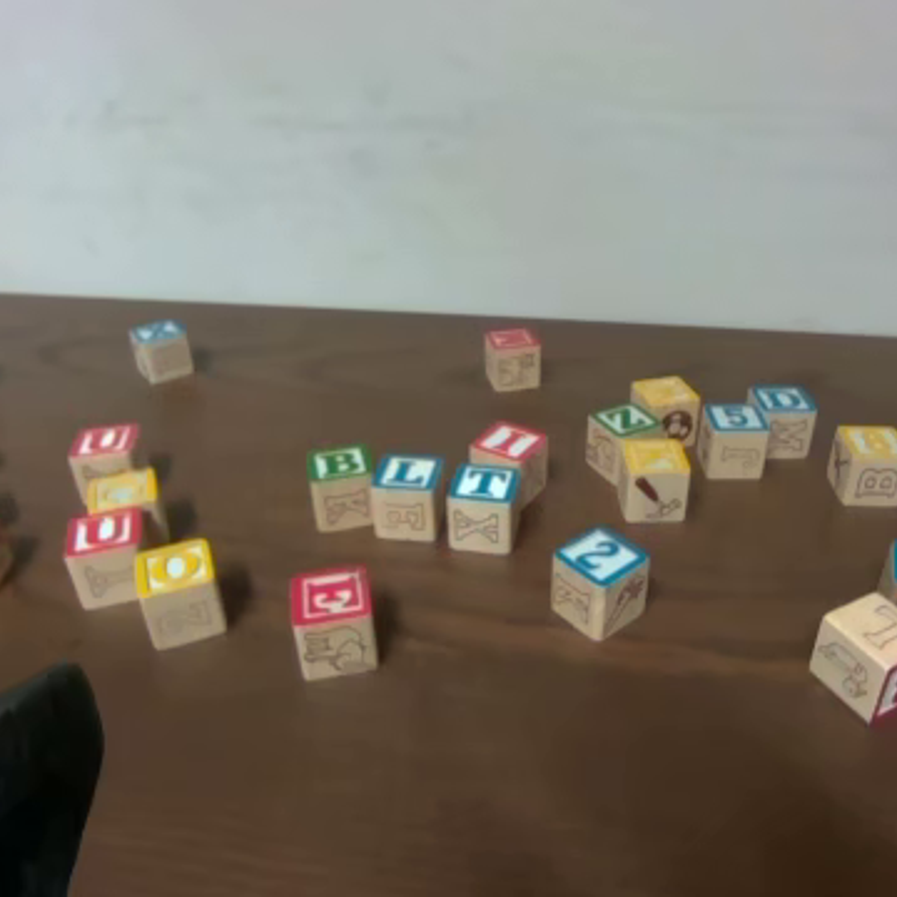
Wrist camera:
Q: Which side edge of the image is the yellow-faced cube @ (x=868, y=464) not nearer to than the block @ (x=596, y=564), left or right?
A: left
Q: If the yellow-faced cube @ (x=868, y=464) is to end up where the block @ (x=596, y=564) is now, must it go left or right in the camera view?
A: left
